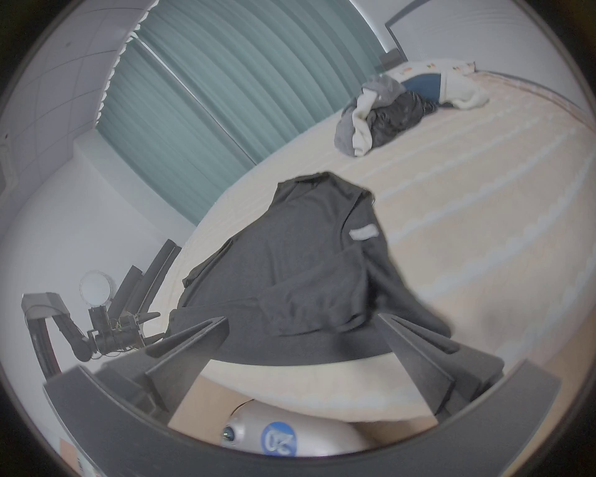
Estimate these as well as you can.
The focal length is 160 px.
How far is pixel (x=393, y=257) from me, looking through this camera? Tell me briefly.

Pixel (x=393, y=257) has a depth from the camera of 0.155 m.

How far is pixel (x=344, y=258) from me, looking through this camera? Tell me briefly.

Pixel (x=344, y=258) has a depth from the camera of 0.184 m.

How far is pixel (x=287, y=127) from me, looking through this camera? Tell me briefly.

Pixel (x=287, y=127) has a depth from the camera of 1.391 m.

How far is pixel (x=277, y=295) from me, looking through this camera? Tell me briefly.

Pixel (x=277, y=295) has a depth from the camera of 0.201 m.

How far is pixel (x=191, y=351) from me, looking through this camera? Tell me briefly.

Pixel (x=191, y=351) has a depth from the camera of 0.051 m.

